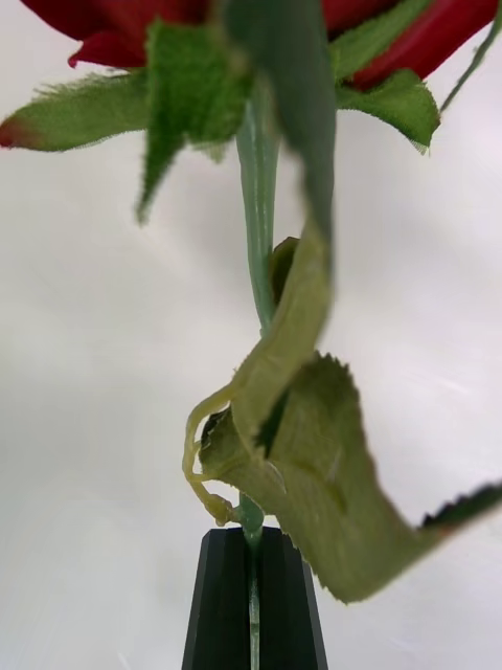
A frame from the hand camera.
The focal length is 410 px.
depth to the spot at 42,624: 19.4 centimeters.
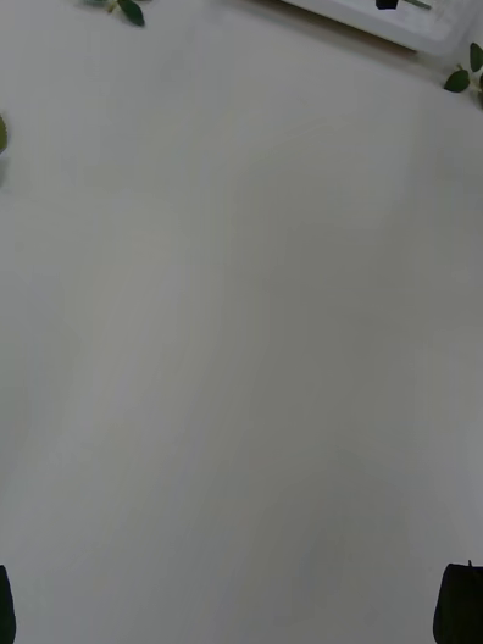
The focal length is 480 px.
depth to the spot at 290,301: 43.8 centimeters.
